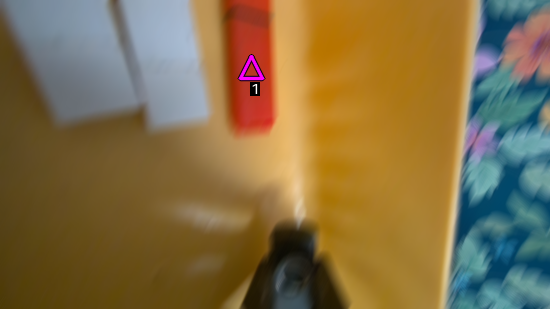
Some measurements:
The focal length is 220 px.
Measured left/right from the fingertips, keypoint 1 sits 1.8 centimeters to the left.
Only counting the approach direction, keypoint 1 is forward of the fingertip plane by 2.3 centimeters.
